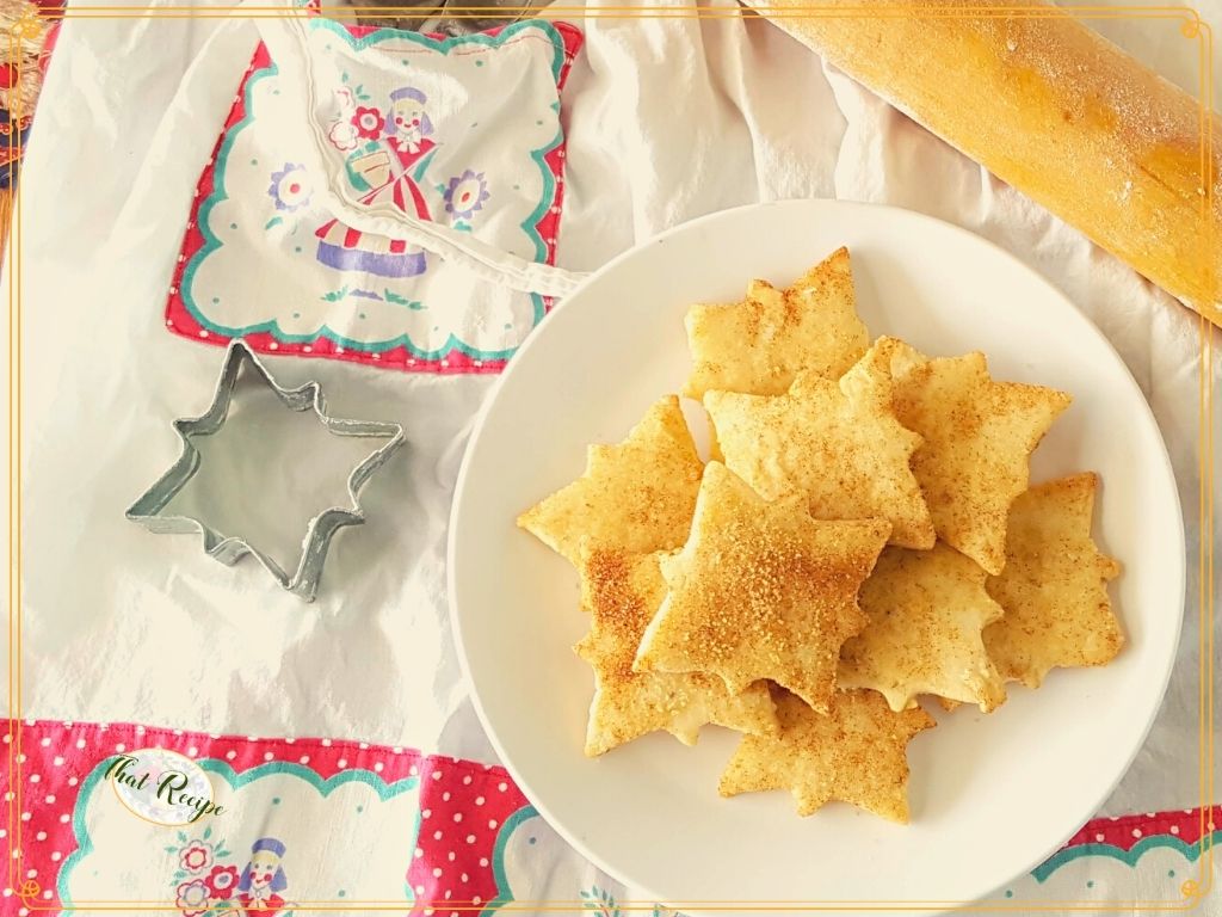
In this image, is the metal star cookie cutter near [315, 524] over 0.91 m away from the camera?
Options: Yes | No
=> No
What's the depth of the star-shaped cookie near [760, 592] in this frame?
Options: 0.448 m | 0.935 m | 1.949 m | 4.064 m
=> 0.448 m
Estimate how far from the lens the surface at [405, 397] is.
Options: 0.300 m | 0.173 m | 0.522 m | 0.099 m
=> 0.522 m
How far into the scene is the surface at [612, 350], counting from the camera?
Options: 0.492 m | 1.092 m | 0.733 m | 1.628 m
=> 0.492 m
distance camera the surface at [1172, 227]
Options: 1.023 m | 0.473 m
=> 0.473 m
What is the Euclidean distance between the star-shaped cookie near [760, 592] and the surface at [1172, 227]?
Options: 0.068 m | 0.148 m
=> 0.148 m
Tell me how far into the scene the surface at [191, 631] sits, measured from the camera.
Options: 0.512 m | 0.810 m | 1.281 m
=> 0.512 m
